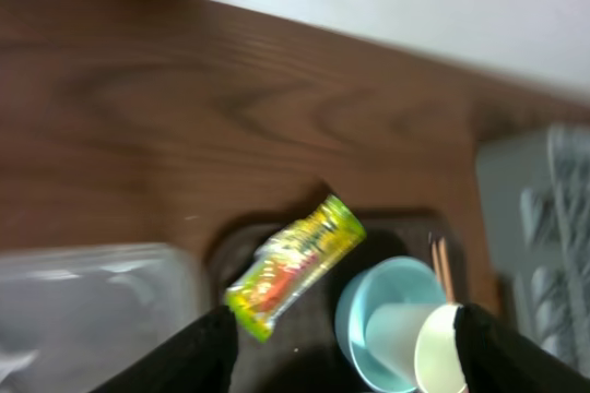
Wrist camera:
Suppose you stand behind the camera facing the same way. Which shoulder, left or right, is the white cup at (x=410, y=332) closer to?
right
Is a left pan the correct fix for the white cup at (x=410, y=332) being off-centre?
no
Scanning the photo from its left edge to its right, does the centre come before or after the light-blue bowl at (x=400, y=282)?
before
